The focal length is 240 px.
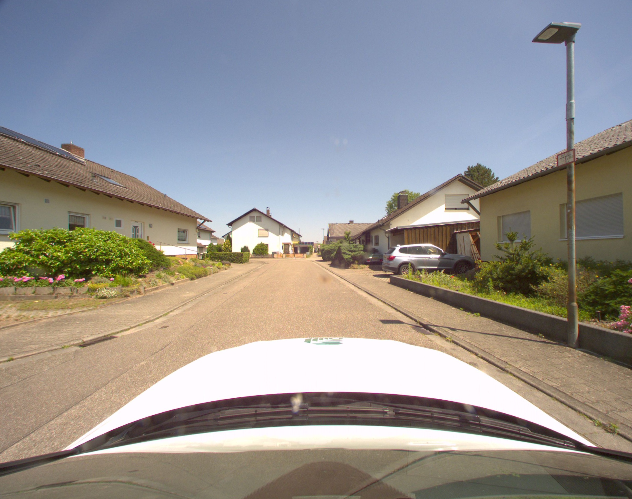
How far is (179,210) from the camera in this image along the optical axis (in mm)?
17919

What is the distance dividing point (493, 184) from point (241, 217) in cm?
4086

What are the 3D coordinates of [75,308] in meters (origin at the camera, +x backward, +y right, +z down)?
(-6.22, -6.46, 1.57)

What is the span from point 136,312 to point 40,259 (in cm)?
440

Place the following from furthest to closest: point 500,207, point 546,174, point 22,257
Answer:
point 500,207, point 546,174, point 22,257

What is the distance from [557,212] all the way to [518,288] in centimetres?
355

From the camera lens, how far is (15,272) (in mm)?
7235

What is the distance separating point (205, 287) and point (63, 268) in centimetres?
436

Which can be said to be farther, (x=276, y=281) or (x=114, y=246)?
(x=276, y=281)

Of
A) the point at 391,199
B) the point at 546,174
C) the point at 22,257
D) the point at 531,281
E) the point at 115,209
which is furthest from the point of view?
the point at 391,199

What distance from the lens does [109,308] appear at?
637 centimetres

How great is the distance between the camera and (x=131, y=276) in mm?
9241

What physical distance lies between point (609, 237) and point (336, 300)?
310 inches

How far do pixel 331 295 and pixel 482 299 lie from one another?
4.27 m

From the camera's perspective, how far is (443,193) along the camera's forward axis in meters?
18.3

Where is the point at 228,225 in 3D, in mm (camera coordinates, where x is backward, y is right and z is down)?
(-45875, -17877, -4254)

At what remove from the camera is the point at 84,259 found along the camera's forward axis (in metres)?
7.57

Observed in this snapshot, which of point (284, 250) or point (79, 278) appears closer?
point (79, 278)

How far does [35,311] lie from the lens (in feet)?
19.1

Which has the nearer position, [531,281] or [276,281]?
[531,281]

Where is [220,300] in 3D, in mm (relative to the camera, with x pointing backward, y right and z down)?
(-7439, -3133, 1631)

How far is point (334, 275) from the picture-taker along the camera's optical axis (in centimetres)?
1445

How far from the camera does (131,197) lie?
13.2m
